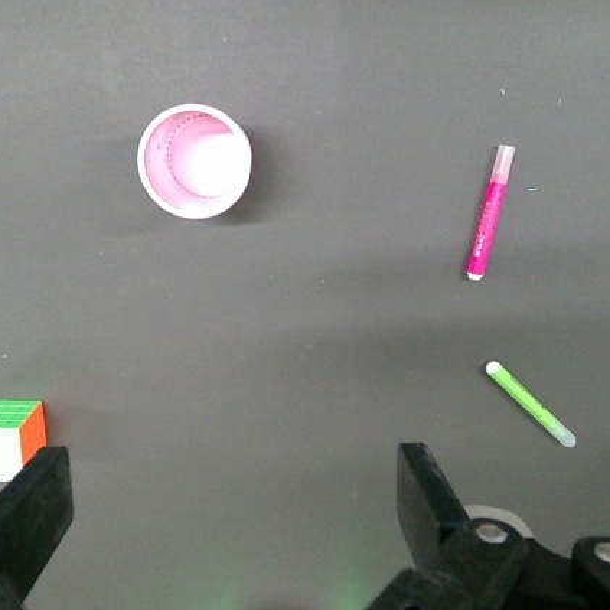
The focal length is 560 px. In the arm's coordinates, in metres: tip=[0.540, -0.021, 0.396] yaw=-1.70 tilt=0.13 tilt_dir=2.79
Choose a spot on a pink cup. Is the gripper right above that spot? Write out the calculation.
Pink cup: at (195, 149)
Going straight down, the gripper lands at: (272, 247)
Offset right in the image ≈ -0.072 m
Offset up in the image ≈ 0.097 m
Image right, in the arm's axes = (cos(yaw), sin(yaw)) = (cos(-1.70), sin(-1.70)) = (-0.129, -0.992)
Image up, in the arm's axes = (-sin(yaw), cos(yaw)) = (0.992, -0.129)
Move = offset right * image right + offset up * image up = -0.072 * (-0.129, -0.992) + 0.097 * (0.992, -0.129) = (0.106, 0.059) m
New position = tip + move = (0.540, -0.021) + (0.106, 0.059) = (0.646, 0.038) m
Length of the move = sqrt(0.106^2 + 0.059^2) = 0.121 m
Lined up (within 0.02 m)? 0.121 >= 0.02, so no
